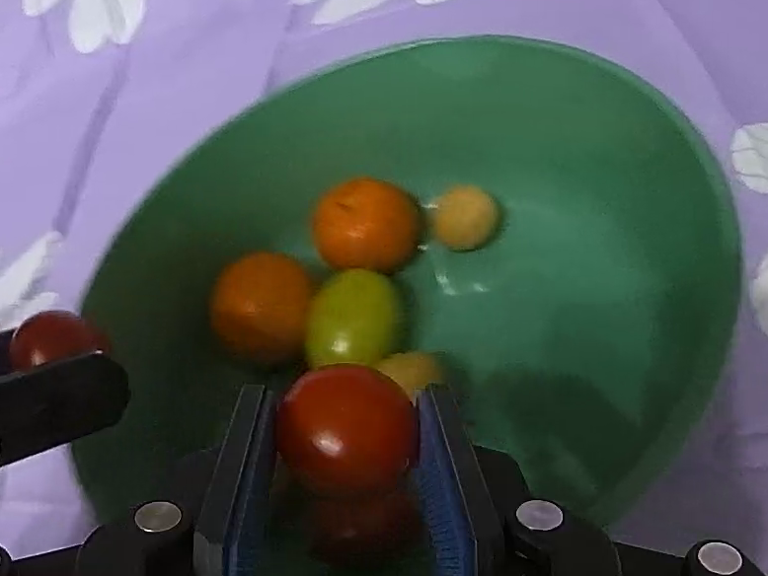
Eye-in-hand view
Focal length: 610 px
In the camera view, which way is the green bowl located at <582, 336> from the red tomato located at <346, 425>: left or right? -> right
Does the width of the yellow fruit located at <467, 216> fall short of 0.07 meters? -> yes
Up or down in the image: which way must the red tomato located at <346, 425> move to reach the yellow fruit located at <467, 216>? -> up
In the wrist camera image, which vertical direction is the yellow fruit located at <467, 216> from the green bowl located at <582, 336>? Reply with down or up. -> up
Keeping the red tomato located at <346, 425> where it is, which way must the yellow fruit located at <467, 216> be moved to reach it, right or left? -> left
